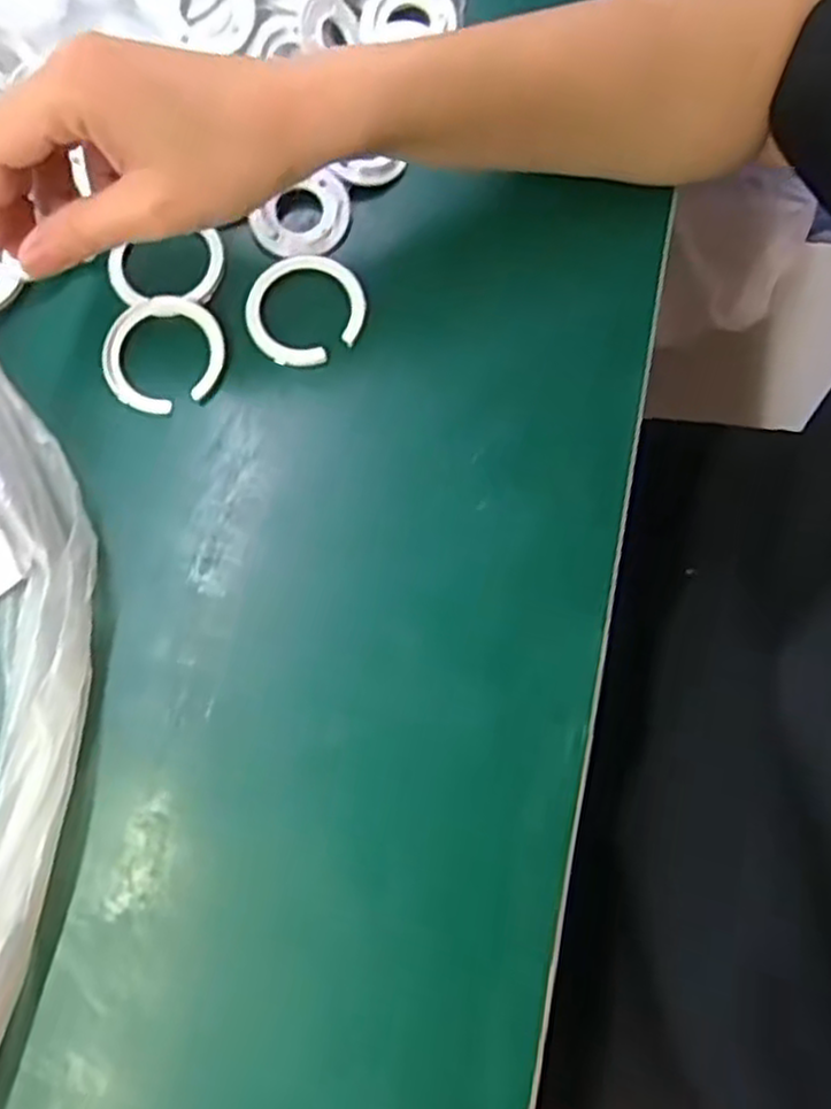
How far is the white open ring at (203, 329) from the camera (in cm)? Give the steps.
Opposite edges: (101, 356), (226, 356)
Real size: about 5.3 cm
Apparent size = 226 - 101 = 125 px
Focal length: about 840 px
Depth = focal length * real size / apparent size = 840 * 5.3 / 125 = 35.6 cm
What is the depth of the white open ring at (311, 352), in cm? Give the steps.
Opposite edges: (244, 311), (367, 311)
Real size: about 5.3 cm
Apparent size = 367 - 244 = 123 px
Depth = focal length * real size / apparent size = 840 * 5.3 / 123 = 36.2 cm
